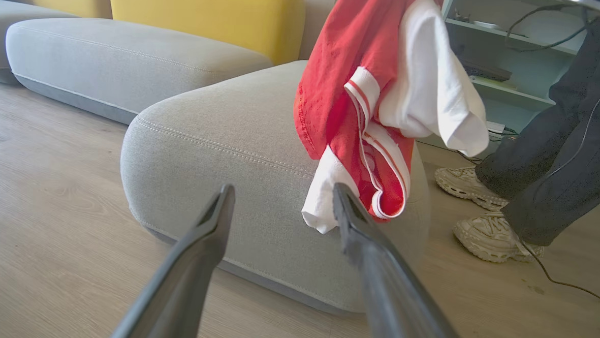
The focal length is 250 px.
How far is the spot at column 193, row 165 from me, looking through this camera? The camera is 39.6cm from the spot at column 193, row 165.
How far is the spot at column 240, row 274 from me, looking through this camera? The camera is 50.6cm from the spot at column 240, row 274.
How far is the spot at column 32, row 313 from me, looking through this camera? The camera is 41.1cm from the spot at column 32, row 313.
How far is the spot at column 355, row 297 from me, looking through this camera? The camera is 41.6cm from the spot at column 355, row 297.
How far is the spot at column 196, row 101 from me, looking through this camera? The camera is 45.2cm from the spot at column 196, row 101.
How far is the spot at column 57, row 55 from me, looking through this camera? The camera is 88.6cm from the spot at column 57, row 55.
